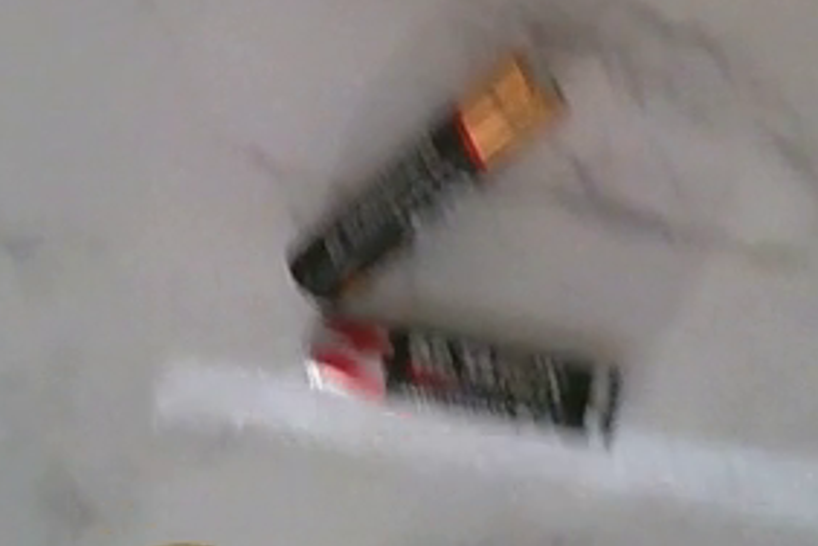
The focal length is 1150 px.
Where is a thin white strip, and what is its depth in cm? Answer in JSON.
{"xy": [761, 483], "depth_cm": 15.3}
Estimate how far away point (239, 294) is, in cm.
16.7
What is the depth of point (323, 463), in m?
0.170
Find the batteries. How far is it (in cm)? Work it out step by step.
Position in the image: (427, 172)
Edge pixels: (299, 284), (546, 76)
Apparent size = √((546 − 299)² + (284 − 76)²) = 323 px
True size ≈ 4.4 cm
Distance = focal length × true size ÷ apparent size = 1150 × 4.4 ÷ 323 = 15.7 cm
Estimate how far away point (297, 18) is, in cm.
15.4
